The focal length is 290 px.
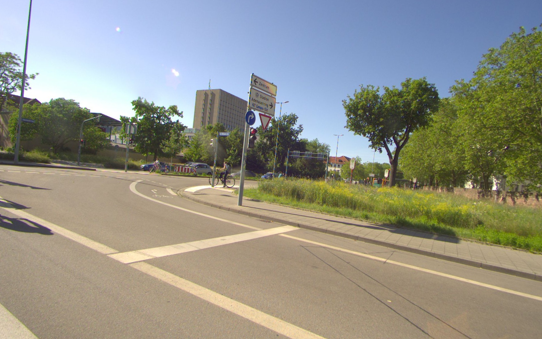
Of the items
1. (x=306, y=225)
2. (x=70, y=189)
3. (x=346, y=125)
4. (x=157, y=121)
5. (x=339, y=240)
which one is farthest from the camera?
(x=157, y=121)

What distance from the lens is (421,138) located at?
46.9 metres

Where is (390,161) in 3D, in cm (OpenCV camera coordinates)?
(1088, -72, 2663)

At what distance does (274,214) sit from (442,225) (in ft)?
20.9

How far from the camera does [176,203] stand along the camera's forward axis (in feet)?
38.5

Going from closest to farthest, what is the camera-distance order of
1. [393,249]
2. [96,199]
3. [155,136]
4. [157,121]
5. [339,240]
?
[393,249]
[339,240]
[96,199]
[155,136]
[157,121]

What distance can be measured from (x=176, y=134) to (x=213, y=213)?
45472mm

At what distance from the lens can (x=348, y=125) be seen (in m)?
26.4

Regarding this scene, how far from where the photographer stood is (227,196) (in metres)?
15.2

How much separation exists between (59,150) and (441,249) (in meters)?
57.6

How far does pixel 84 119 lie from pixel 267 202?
3648 centimetres

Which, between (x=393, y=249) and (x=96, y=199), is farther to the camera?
(x=96, y=199)

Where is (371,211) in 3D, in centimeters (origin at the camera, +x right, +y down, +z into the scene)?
(447, 181, 1293)

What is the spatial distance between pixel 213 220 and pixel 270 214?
8.47 ft

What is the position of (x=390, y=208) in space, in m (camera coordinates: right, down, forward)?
(5.16, 1.63, 12.54)

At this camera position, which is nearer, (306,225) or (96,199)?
(306,225)

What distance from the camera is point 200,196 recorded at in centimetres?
1412

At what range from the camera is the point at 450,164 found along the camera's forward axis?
47075 mm

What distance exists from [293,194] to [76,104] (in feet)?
131

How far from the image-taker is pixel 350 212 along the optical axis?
12.1 metres

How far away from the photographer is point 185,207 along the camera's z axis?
1092 centimetres

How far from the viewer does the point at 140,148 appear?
55.1 meters

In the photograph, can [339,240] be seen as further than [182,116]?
No
